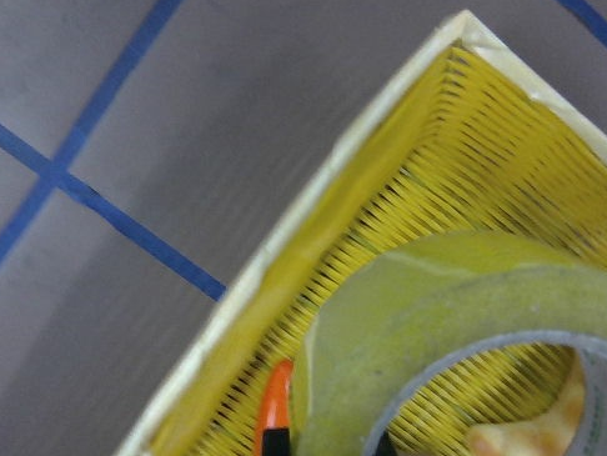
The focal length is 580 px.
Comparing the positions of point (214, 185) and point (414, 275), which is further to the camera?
point (214, 185)

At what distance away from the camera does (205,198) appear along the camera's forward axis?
30.9 centimetres

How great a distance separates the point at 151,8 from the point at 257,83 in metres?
0.064

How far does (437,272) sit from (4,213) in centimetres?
24.8

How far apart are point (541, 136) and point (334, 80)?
0.344 feet

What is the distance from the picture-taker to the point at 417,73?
0.245 meters

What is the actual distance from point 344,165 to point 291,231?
35 mm

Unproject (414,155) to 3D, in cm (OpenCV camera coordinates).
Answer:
(5.7, -3.7, 30.5)

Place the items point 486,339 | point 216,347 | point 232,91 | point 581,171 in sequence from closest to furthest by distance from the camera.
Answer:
point 486,339 < point 216,347 < point 581,171 < point 232,91

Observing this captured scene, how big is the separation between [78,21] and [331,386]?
0.242 m

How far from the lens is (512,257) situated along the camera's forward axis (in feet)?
0.442

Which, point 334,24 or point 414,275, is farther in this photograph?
point 334,24

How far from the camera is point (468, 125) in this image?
291 mm

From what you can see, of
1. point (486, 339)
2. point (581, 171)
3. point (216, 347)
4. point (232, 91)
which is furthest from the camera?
point (232, 91)

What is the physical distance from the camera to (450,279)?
0.133 m

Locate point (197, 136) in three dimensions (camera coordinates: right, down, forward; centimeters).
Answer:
(-5.5, -4.7, 30.3)

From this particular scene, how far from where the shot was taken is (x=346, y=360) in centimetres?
13.0

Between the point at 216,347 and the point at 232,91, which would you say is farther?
the point at 232,91

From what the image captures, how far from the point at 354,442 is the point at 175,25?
236 mm

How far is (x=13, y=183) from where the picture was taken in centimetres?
29.7

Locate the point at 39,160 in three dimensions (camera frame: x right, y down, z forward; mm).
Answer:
(-137, -35, 297)

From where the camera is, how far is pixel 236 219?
312 mm

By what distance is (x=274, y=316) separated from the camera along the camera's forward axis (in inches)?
11.84
